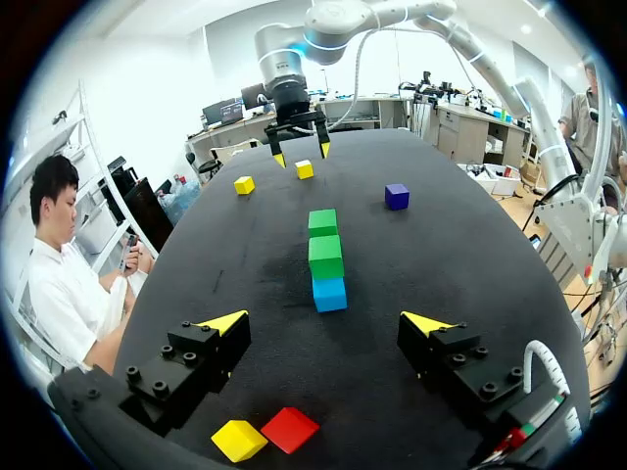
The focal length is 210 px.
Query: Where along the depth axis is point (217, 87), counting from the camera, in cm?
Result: 226.3 cm
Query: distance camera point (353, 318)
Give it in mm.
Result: 197 mm
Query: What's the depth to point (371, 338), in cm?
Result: 17.8 cm
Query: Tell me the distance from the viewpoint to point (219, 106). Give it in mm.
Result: 2183 mm
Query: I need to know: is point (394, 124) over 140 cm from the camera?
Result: yes
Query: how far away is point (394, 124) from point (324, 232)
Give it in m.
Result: 2.999 m
